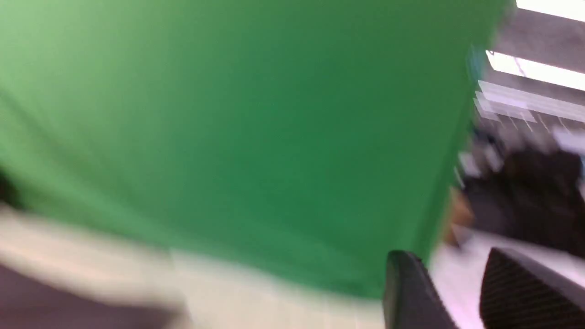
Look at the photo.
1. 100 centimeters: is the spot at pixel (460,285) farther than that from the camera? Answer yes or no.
No.
